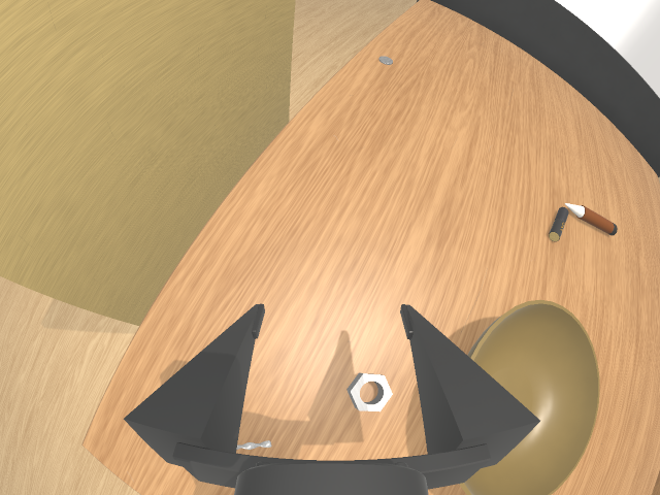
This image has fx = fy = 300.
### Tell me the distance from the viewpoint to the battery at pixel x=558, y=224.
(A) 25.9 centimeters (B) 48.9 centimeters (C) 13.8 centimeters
A

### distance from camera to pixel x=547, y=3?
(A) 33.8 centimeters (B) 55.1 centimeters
A

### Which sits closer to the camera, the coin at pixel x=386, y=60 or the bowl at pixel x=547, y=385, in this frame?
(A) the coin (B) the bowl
B

